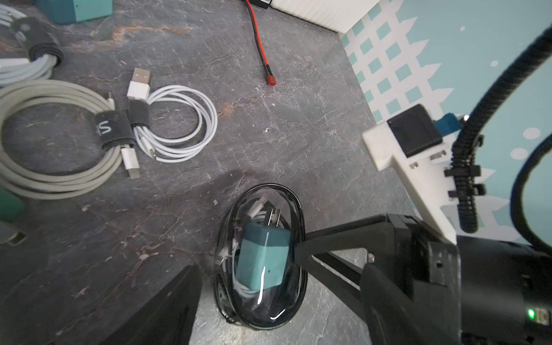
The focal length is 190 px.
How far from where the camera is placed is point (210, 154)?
19.7 cm

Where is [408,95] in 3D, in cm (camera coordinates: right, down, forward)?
(33.0, -16.9, 48.7)

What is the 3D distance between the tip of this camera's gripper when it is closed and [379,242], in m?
0.073

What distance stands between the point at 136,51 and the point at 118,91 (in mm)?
49

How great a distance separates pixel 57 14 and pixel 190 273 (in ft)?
0.686

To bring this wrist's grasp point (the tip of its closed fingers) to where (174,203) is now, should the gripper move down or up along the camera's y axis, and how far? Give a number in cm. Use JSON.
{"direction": "up", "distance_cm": 2.2}

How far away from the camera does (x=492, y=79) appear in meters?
0.383

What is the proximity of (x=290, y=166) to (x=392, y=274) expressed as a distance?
0.164 m

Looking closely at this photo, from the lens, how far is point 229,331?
0.516 feet

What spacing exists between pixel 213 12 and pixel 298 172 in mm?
237

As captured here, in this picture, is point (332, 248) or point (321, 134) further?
point (321, 134)

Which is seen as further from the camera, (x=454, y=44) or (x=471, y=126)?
(x=454, y=44)

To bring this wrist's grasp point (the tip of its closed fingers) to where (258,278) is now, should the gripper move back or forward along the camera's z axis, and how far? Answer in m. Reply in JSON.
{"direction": "forward", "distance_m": 0.047}

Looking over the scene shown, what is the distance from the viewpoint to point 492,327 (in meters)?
0.108

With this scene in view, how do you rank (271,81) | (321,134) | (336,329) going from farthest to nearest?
(321,134), (271,81), (336,329)

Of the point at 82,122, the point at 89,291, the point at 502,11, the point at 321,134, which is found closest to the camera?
the point at 89,291

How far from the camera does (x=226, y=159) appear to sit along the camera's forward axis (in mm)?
207

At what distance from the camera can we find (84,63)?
6.13 inches

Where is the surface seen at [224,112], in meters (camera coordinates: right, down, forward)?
(-0.062, -0.060, 0.224)

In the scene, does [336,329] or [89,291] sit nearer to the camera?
[89,291]

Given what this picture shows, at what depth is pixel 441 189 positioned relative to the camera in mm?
142

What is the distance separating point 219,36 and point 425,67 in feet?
1.556

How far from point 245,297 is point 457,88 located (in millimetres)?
561

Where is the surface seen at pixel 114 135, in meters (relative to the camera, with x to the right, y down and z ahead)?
(-0.116, -0.021, 0.136)

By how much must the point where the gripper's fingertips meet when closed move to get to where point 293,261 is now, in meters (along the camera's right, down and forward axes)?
(0.013, 0.028, 0.077)

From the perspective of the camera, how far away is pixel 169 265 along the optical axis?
14.7 centimetres

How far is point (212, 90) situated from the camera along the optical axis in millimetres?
223
